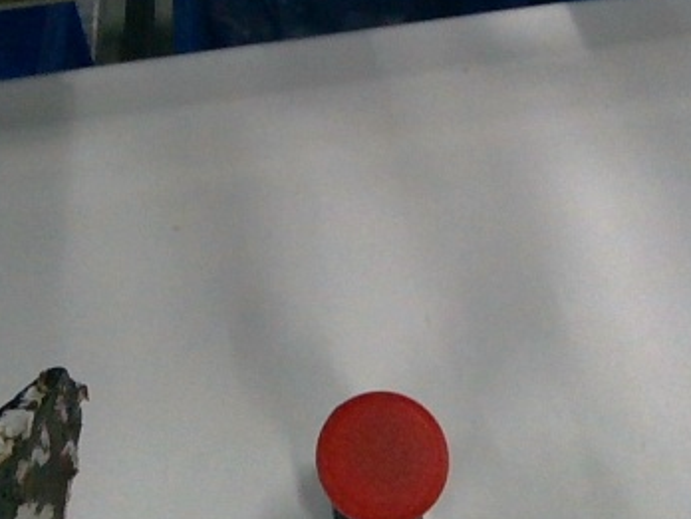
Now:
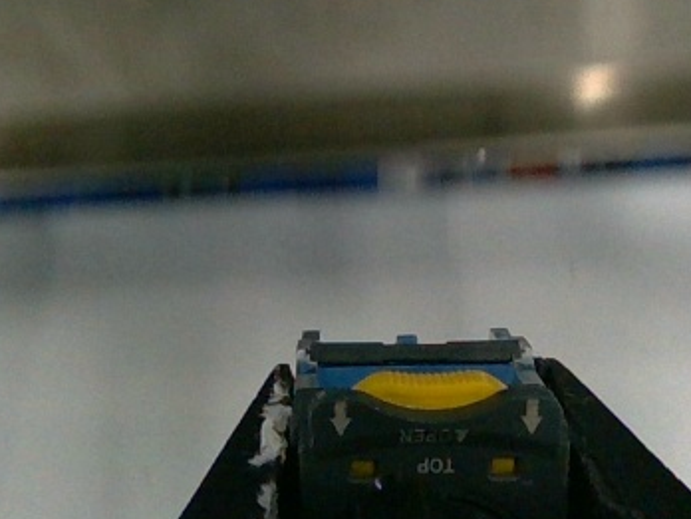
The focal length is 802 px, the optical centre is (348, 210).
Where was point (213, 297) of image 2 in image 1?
[208, 110]
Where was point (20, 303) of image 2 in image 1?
[56, 130]
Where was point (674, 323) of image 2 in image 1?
[538, 92]
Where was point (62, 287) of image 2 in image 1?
[88, 116]
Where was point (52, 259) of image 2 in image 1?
[76, 99]
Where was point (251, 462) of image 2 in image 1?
on the gripper
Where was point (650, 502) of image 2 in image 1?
on the gripper
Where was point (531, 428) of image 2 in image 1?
on the gripper
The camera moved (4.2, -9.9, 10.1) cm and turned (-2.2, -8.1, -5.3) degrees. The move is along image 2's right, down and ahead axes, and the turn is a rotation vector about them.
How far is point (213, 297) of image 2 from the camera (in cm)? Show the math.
Match in image 1: (208, 110)
Lens distortion: small
Without the rotation = (208, 110) rotated by (2.2, 8.1, 5.3) degrees = (333, 73)
Disparity in y = 73 - 297 = -224 px
Pixels from centre = 73 - 210 = -137 px
Depth = (focal length × move down - pixels from centre × move ahead) / disparity = (802 × (-9.9) - (-137) × 10.1) / (-224) = (-7939.8 - (-1383.7)) / (-224) = -6556.1 / (-224) = 29.3 cm
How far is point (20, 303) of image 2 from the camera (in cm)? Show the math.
Match in image 1: (56, 130)
Lens distortion: small
Without the rotation = (56, 130) rotated by (2.2, 8.1, 5.3) degrees = (187, 82)
Disparity in y = 82 - 303 = -221 px
Pixels from centre = 82 - 210 = -128 px
Depth = (focal length × move down - pixels from centre × move ahead) / disparity = (802 × (-9.9) - (-128) × 10.1) / (-221) = (-7939.8 - (-1292.8)) / (-221) = -6647 / (-221) = 30.1 cm
